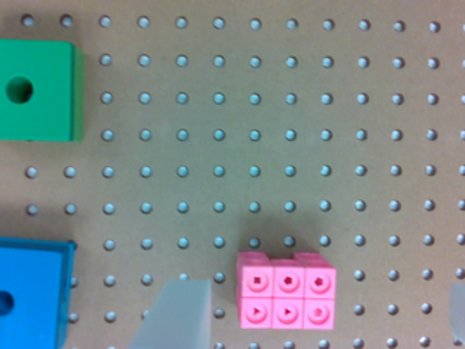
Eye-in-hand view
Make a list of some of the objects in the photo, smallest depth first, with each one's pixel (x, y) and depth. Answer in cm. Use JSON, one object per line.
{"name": "green block", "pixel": [41, 82], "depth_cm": 27.1}
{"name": "pink plastic block", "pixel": [255, 272], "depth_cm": 27.8}
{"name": "blue block", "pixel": [35, 275], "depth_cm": 27.9}
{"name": "pink plastic block", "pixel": [289, 274], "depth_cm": 28.0}
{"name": "pink plastic block", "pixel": [253, 313], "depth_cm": 28.2}
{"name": "pink plastic block", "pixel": [286, 313], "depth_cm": 28.3}
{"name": "pink plastic block", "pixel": [320, 281], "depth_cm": 28.4}
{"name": "pink plastic block", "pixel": [318, 314], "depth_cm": 28.7}

